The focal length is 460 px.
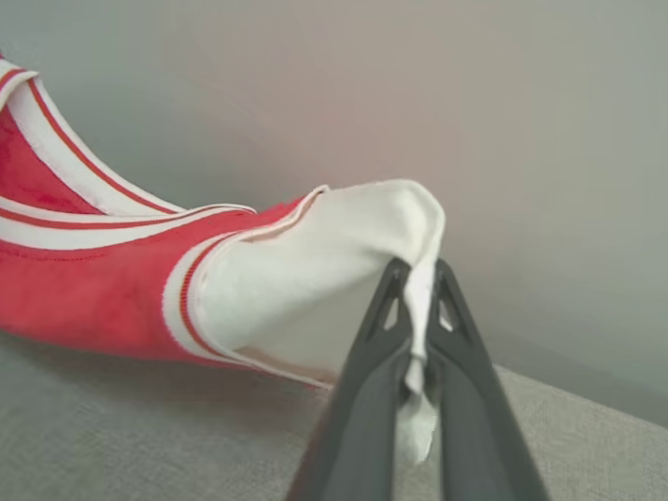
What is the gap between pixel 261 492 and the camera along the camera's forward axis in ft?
0.694

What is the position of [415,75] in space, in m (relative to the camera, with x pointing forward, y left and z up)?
(0.342, -0.062, 0.135)

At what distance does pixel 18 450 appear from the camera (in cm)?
21.8

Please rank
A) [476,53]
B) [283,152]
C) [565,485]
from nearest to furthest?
[565,485], [476,53], [283,152]

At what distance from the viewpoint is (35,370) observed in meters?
0.249

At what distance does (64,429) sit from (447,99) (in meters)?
0.310

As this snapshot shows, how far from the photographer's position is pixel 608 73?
0.909 ft

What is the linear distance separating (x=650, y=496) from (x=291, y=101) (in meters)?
0.375

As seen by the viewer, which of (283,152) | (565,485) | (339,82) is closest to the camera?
(565,485)

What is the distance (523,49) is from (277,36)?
0.647 feet

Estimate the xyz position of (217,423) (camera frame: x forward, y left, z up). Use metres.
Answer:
(0.235, 0.055, -0.083)

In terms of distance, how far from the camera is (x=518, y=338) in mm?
427

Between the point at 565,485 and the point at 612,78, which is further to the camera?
the point at 612,78

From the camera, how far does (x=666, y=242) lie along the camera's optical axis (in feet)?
1.061

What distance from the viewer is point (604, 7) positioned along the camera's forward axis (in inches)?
10.04

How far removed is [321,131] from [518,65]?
0.576 ft

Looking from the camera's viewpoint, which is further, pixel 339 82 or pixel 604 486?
pixel 339 82

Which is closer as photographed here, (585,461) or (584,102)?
(585,461)

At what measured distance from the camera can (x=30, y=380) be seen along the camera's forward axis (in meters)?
0.245

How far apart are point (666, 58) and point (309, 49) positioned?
0.259 m

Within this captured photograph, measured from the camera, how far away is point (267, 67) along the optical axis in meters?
0.394

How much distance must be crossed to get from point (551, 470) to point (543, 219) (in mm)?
204

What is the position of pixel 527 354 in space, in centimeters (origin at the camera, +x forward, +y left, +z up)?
(42.9, -18.8, -10.2)
